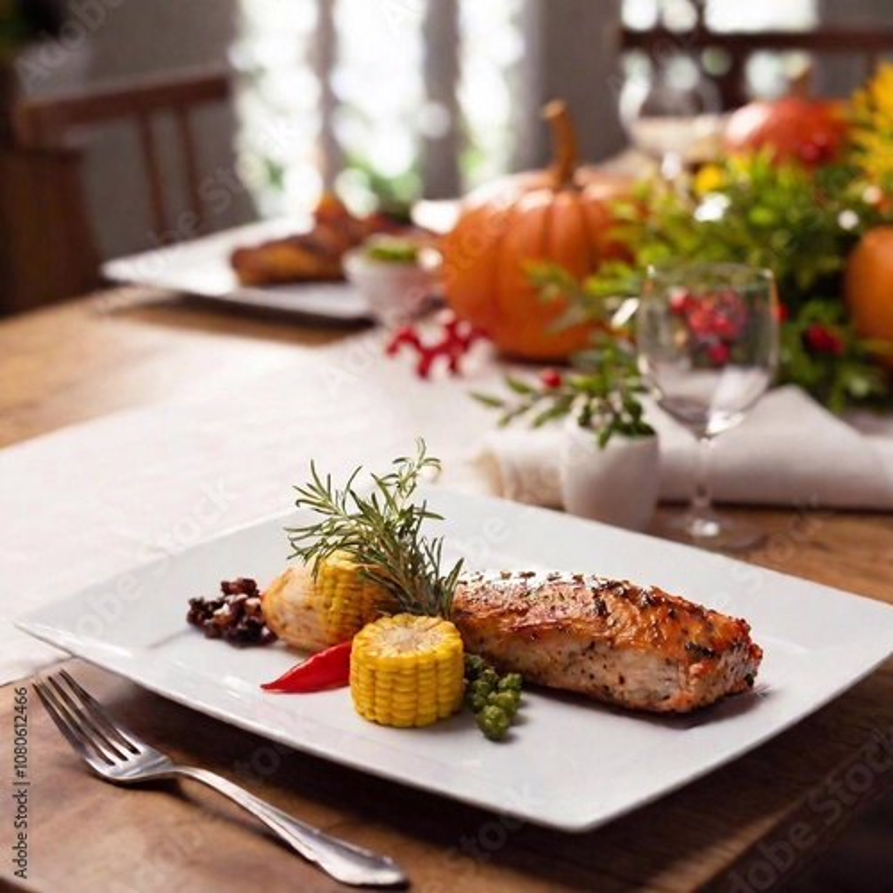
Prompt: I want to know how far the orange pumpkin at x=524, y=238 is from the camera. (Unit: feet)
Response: 5.4 ft

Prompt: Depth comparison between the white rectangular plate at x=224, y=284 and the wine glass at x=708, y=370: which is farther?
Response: the white rectangular plate

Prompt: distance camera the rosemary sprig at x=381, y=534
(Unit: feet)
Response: 3.6 ft

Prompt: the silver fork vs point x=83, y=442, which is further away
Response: point x=83, y=442

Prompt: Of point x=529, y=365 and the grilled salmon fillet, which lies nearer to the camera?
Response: the grilled salmon fillet

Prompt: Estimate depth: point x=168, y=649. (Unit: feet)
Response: 3.7 ft

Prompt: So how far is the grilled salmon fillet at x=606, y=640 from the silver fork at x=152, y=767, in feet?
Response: 0.7 ft

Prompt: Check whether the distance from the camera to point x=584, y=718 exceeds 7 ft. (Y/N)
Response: N

